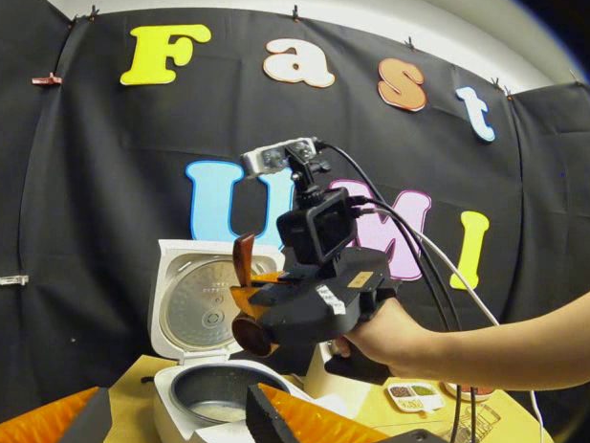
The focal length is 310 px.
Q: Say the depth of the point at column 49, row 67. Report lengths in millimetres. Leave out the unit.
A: 660
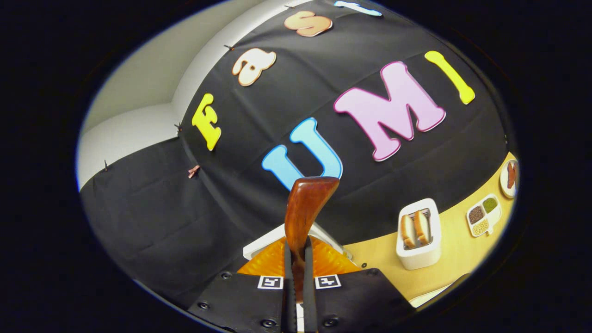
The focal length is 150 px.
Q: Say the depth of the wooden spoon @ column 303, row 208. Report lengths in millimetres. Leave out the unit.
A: 97
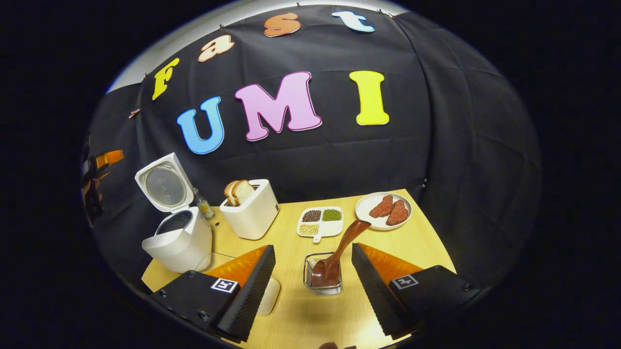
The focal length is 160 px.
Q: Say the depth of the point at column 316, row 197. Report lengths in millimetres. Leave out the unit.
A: 778
